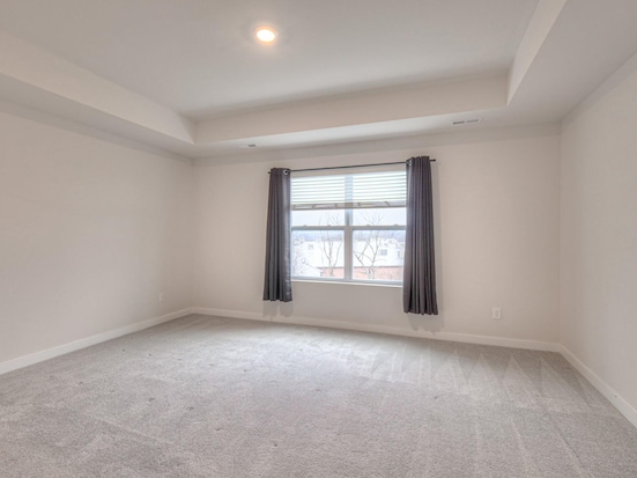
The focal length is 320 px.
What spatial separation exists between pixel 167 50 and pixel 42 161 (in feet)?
5.56

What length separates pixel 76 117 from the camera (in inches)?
123

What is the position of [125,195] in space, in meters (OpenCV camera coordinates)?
(-2.34, -0.53, 3.82)

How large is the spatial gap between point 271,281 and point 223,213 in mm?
1314

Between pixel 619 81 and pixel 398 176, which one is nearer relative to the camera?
pixel 619 81

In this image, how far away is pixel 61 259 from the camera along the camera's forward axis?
317cm

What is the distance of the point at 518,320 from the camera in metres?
3.48

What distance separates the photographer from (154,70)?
2.79 m

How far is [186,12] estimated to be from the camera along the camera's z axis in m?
2.06

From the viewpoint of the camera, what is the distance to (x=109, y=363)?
2.96 metres

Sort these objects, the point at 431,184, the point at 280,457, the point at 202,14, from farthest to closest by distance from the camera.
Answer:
the point at 431,184
the point at 202,14
the point at 280,457

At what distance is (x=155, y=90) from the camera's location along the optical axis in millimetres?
3220

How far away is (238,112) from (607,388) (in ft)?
14.0

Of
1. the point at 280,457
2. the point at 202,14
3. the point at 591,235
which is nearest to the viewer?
the point at 280,457

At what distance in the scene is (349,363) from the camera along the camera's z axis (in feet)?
10.0

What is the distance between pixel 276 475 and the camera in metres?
1.63

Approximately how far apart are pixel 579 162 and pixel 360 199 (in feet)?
7.15

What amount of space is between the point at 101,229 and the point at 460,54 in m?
3.98

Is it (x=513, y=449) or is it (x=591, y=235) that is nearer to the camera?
(x=513, y=449)

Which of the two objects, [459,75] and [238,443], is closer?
[238,443]

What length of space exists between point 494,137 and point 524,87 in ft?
3.35

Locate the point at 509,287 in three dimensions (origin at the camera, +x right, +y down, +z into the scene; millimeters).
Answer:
(2065, 527, 3511)

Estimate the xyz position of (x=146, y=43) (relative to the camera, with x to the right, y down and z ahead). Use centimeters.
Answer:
(-132, -149, 241)
